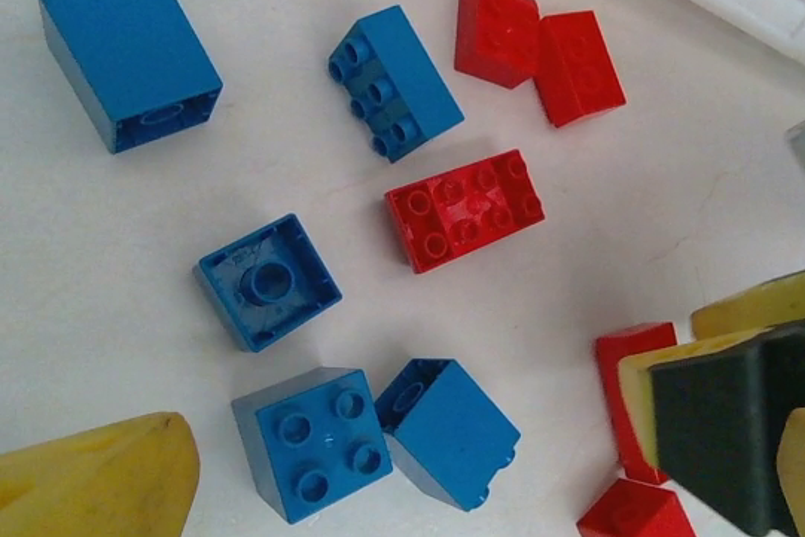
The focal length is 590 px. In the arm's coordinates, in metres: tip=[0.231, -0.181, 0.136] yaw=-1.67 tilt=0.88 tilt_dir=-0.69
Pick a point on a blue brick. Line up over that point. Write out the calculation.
Blue brick: pixel (127, 49)
Going straight down, the gripper lands at: (319, 414)
Offset right in the picture ≈ -0.058 m
Offset up in the picture ≈ 0.097 m
Picture right, in the arm's axes = (cos(yaw), sin(yaw)) = (cos(-1.67), sin(-1.67)) = (-0.099, -0.995)
Picture up, in the arm's axes = (-sin(yaw), cos(yaw)) = (0.995, -0.099)
Move = offset right · picture right + offset up · picture up = -0.058 · (-0.099, -0.995) + 0.097 · (0.995, -0.099) = (0.102, 0.048) m
New position = tip + move = (0.231, -0.181) + (0.102, 0.048) = (0.333, -0.133) m
Length of the move = √(0.102² + 0.048²) = 0.113 m
Lined up before moving (within 0.02 m)? 0.113 ≥ 0.02, so no
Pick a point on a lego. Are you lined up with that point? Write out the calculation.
Lego: pixel (265, 283)
Going straight down, the gripper lands at: (319, 414)
Offset right in the picture ≈ -0.013 m
Offset up in the picture ≈ 0.038 m
Picture right, in the arm's axes = (cos(yaw), sin(yaw)) = (cos(-1.67), sin(-1.67)) = (-0.099, -0.995)
Picture up, in the arm's axes = (-sin(yaw), cos(yaw)) = (0.995, -0.099)
Move = offset right · picture right + offset up · picture up = -0.013 · (-0.099, -0.995) + 0.038 · (0.995, -0.099) = (0.039, 0.009) m
New position = tip + move = (0.231, -0.181) + (0.039, 0.009) = (0.270, -0.172) m
Length of the move = √(0.039² + 0.009²) = 0.040 m
Lined up (within 0.02 m)? 0.040 ≥ 0.02, so no
